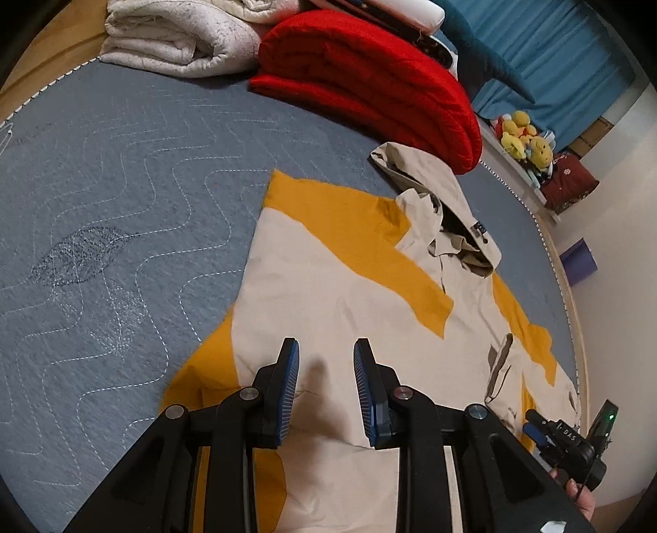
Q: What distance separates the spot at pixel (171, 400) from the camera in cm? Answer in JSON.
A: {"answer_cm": 15.1}
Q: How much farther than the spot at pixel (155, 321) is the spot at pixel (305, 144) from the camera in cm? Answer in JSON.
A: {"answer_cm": 21.1}
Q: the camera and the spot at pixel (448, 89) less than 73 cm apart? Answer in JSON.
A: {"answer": true}
